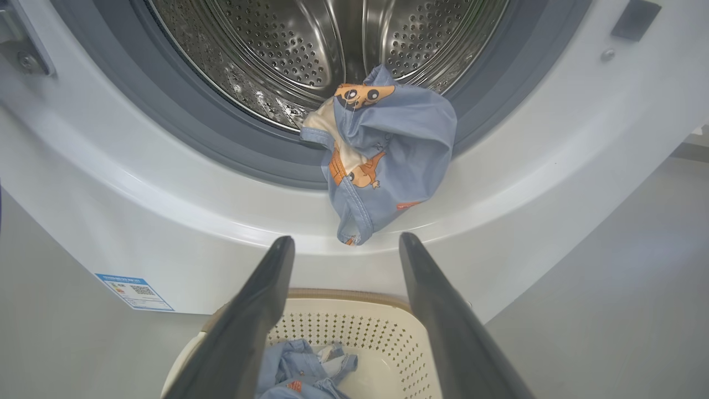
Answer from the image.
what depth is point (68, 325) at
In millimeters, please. 397
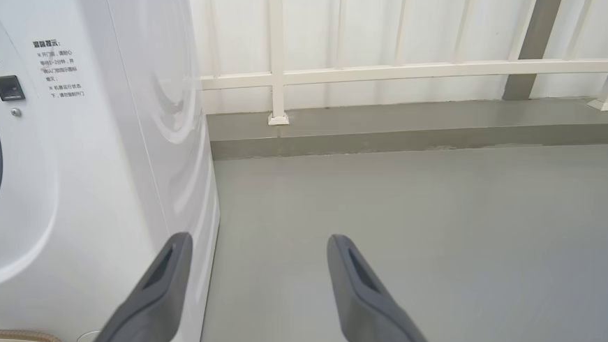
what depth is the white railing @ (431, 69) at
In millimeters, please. 1153
